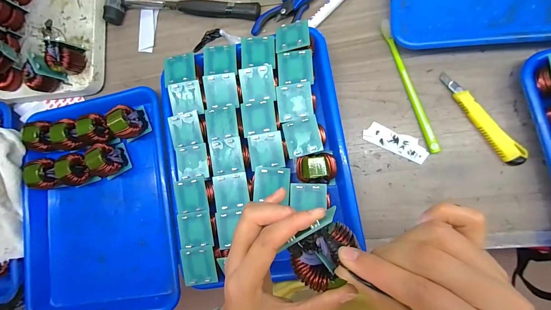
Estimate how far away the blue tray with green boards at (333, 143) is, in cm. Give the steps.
Edges: (163, 73), (205, 289)
Physical span across the view: about 30.0 cm
Span in pixels = sqrt((205 - 163)^2 + (289 - 73)^2) = 220 px
Focal length: about 270 px
Distance from the camera = focal length * physical span / span in pixels = 270 * 30.0 / 220 = 36.8 cm
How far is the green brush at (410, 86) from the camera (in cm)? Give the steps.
Edges: (382, 20), (436, 153)
Physical span across the view: about 19.0 cm
Span in pixels = sqrt((436 - 382)^2 + (153 - 20)^2) = 144 px
Distance from the camera = focal length * physical span / span in pixels = 270 * 19.0 / 144 = 35.6 cm
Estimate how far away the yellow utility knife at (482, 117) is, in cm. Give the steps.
Edges: (439, 78), (523, 163)
Physical span across the view: about 14.9 cm
Span in pixels = sqrt((523 - 439)^2 + (163 - 78)^2) = 120 px
Distance from the camera = focal length * physical span / span in pixels = 270 * 14.9 / 120 = 33.5 cm
